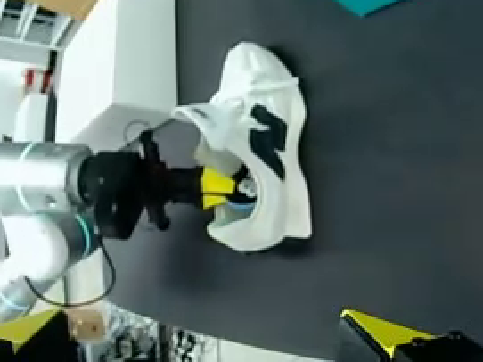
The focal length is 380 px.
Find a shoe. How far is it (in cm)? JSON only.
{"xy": [252, 120], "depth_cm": 45.3}
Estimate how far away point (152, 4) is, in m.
0.73
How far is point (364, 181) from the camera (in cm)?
39.9
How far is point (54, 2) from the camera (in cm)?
336.2
